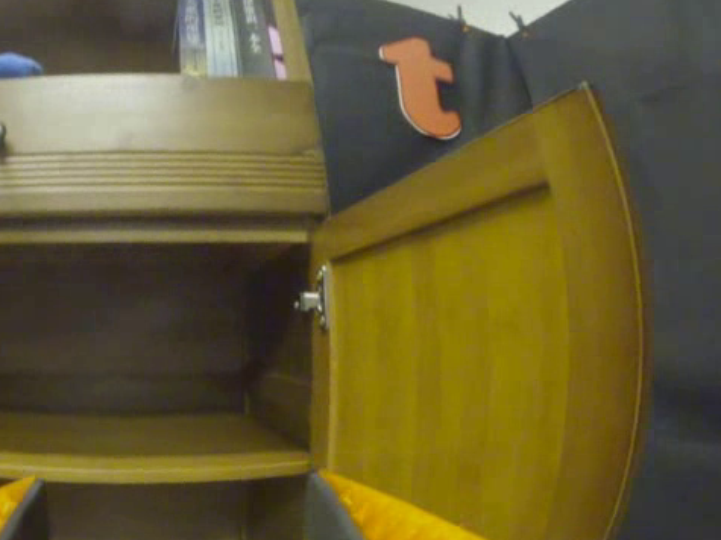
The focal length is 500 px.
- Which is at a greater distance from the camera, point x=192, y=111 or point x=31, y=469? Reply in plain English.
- Point x=192, y=111 is the farther one.
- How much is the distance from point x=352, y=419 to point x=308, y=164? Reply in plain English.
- Estimated: 24.8 cm.
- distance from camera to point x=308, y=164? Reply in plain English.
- I'd estimate 42.8 cm.
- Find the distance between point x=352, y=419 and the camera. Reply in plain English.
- The depth is 35.6 cm.
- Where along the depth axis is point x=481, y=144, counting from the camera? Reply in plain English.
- About 23.7 cm from the camera.
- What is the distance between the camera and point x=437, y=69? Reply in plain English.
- Estimated at 112.2 cm.
